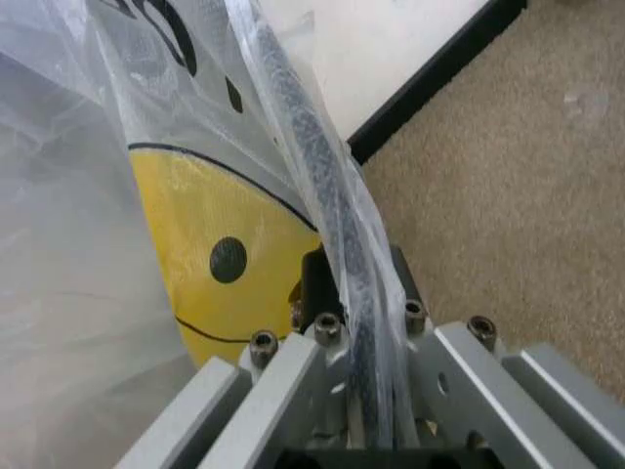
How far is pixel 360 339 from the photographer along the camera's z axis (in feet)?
0.30

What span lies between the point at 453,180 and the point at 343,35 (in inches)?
8.54

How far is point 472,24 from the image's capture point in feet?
1.54

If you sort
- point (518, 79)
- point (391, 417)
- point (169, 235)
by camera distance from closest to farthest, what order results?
point (391, 417), point (169, 235), point (518, 79)

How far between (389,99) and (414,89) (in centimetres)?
4.1

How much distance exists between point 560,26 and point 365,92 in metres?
0.28

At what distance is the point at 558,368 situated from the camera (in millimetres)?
69

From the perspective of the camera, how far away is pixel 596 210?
0.36 metres

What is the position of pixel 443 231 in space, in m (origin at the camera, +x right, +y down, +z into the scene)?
(0.187, -0.005, 0.439)

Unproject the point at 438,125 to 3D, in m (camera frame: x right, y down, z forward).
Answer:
(0.202, -0.129, 0.493)

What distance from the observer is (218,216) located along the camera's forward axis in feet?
0.41

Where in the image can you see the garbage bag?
(216, 235)

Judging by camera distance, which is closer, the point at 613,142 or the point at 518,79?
the point at 613,142

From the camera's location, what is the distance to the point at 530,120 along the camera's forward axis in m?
0.42

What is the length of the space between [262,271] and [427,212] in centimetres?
37.9

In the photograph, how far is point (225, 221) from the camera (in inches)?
4.98

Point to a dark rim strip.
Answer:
(312,165)

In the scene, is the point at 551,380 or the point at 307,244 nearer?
the point at 551,380

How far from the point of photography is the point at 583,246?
35.5 centimetres
